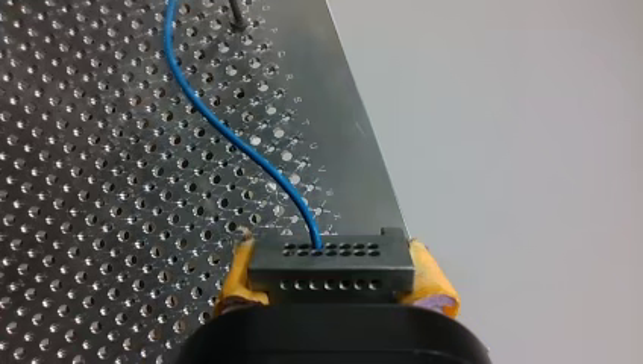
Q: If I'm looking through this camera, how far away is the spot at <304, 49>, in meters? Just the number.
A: 0.373
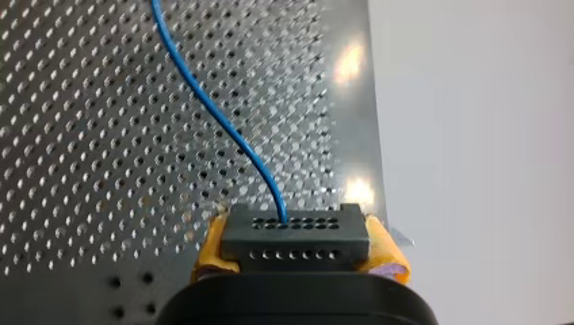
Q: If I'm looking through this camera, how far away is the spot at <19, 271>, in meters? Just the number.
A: 0.393
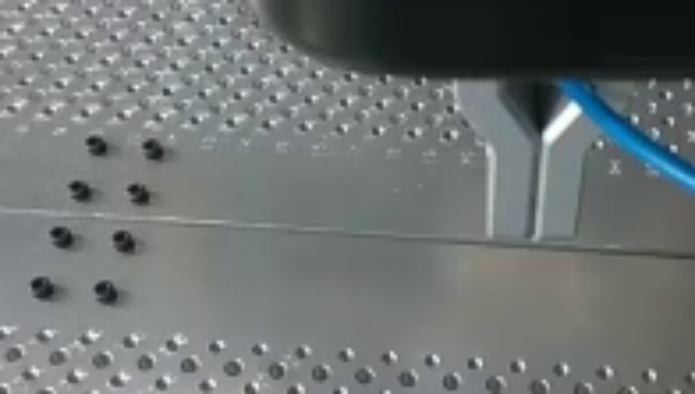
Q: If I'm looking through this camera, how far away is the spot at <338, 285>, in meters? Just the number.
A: 0.526
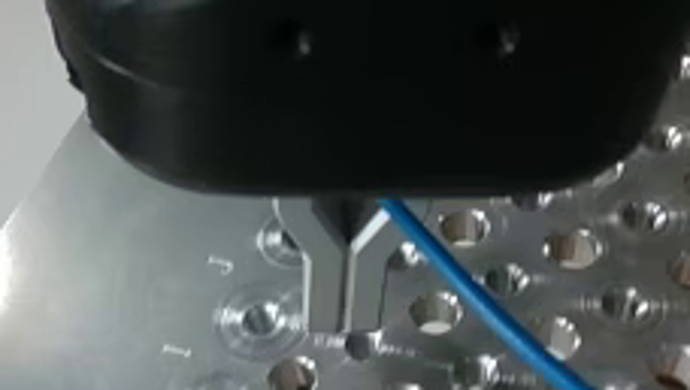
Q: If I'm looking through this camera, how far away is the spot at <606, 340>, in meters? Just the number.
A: 0.159
